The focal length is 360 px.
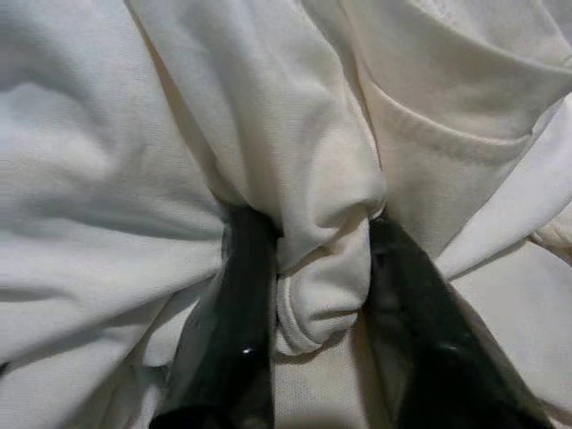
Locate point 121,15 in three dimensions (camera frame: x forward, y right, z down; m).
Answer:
(0.069, -0.032, -0.037)

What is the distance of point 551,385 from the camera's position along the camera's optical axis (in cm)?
9.1

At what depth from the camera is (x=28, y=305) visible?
0.07m

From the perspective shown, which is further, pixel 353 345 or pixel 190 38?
pixel 353 345

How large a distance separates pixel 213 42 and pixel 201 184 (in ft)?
0.10

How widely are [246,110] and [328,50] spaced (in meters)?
0.02

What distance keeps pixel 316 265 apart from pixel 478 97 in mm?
48

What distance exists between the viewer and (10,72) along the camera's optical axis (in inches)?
2.71

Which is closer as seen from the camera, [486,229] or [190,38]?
[190,38]

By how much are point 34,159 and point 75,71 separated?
0.02m

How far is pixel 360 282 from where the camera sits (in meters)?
0.08

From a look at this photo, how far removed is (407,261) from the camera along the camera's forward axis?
0.236ft

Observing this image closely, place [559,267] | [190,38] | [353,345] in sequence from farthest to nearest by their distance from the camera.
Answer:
[559,267]
[353,345]
[190,38]

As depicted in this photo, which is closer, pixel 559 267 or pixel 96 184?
pixel 96 184

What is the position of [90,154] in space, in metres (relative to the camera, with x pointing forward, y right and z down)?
(0.071, -0.039, -0.011)

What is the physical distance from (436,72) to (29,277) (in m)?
0.09

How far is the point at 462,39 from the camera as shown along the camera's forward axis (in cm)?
6.8

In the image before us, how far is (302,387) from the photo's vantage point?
8.4 centimetres

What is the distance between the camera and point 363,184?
0.242 feet

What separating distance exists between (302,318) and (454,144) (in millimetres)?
49

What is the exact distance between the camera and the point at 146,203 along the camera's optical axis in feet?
0.26

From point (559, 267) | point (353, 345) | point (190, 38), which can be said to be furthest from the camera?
point (559, 267)

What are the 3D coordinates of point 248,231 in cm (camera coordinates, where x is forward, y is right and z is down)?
(7.9, -0.8, 0.5)
